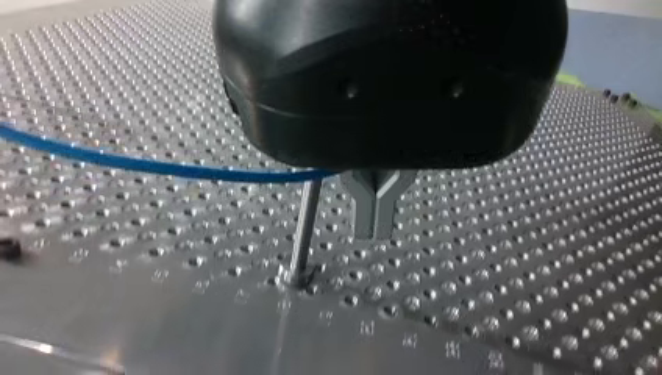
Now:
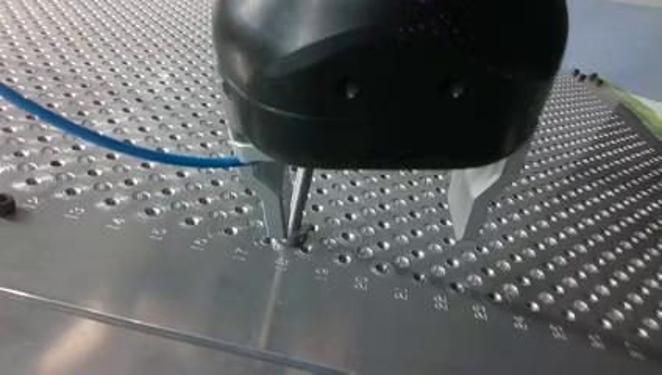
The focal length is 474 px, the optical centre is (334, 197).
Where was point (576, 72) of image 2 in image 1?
[607, 93]
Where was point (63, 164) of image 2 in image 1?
[73, 205]
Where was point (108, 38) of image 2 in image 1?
[130, 75]
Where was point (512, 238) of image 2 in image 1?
[534, 276]
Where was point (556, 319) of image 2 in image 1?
[581, 367]
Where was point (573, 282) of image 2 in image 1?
[600, 324]
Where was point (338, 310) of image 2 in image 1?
[340, 358]
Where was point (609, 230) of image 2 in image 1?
[642, 265]
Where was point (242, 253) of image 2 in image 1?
[244, 296]
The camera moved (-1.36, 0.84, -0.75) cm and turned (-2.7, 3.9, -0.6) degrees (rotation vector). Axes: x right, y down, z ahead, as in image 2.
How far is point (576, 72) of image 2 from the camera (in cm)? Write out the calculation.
Match in image 1: (607, 93)
Lens distortion: small
Without the rotation = (607, 93) rotated by (2.7, -3.9, 0.6) degrees = (569, 76)
Disparity in x = 569 - 576 = -7 px, too small to triangulate
Estimated depth ≈ 78.2 cm
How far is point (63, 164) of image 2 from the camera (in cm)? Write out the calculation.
Match in image 1: (73, 205)
Lens distortion: small
Without the rotation = (73, 205) rotated by (2.7, -3.9, 0.6) degrees = (29, 179)
Disparity in x = 29 - 63 = -34 px
Pixels from centre = 29 - 334 = -305 px
Depth = (focal length × move right - pixels from centre × move ahead) / disparity = (474 × (-1.36) - (-305) × (-0.75)) / (-34) = (-644.64 - 228.75) / (-34) = -873.39 / (-34) = 25.7 cm
